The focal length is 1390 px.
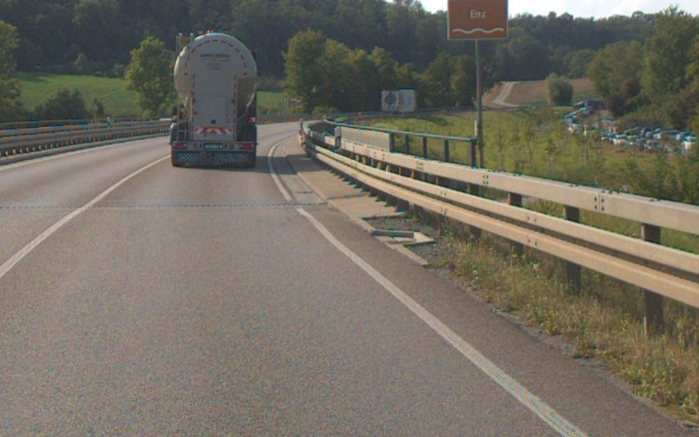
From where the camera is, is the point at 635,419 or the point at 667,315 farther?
the point at 667,315

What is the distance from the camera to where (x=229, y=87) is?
39643 mm

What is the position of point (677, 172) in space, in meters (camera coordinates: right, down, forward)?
(11.40, -1.59, 50.36)

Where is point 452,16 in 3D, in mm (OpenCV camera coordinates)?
(1543, -2904, 21066)

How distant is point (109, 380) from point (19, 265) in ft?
19.0

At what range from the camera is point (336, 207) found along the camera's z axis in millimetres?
23355

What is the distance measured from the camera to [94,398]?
7330mm

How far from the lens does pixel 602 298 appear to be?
11506 millimetres

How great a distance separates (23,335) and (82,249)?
19.0ft

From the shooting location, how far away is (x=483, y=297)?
1199 centimetres

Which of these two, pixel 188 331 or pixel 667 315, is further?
pixel 667 315

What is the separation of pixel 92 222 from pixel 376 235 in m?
3.92

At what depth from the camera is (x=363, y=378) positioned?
8209mm

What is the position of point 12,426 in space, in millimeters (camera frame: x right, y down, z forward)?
(-1618, 957, 6614)

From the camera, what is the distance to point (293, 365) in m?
8.64

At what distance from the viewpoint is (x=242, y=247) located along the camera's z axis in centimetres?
1576

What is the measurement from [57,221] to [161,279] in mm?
6528

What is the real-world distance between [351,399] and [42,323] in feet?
10.4

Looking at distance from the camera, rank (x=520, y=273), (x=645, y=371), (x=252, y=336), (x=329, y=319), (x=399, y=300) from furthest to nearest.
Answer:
(x=520, y=273)
(x=399, y=300)
(x=329, y=319)
(x=252, y=336)
(x=645, y=371)

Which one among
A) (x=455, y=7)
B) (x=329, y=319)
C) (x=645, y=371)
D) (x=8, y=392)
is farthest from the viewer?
(x=455, y=7)

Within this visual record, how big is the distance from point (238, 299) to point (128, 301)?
3.05 ft

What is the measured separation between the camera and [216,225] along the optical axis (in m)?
18.8

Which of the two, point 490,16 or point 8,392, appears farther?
point 490,16
